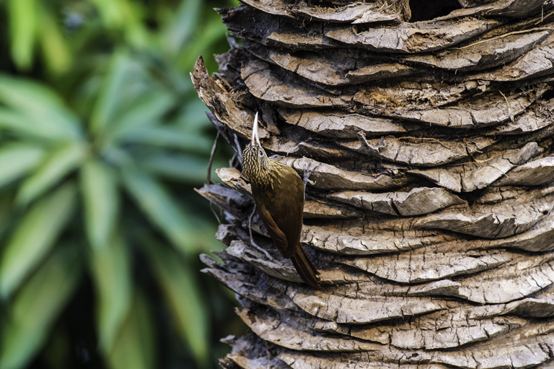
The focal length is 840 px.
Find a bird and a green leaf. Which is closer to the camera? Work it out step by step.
Bird: pixel (279, 203), depth ≈ 82.1 cm
Green leaf: pixel (111, 289), depth ≈ 166.5 cm
Depths: 82.1 < 166.5
Closer: bird
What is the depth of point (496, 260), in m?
0.753
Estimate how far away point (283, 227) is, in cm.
80.6
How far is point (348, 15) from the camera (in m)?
0.750
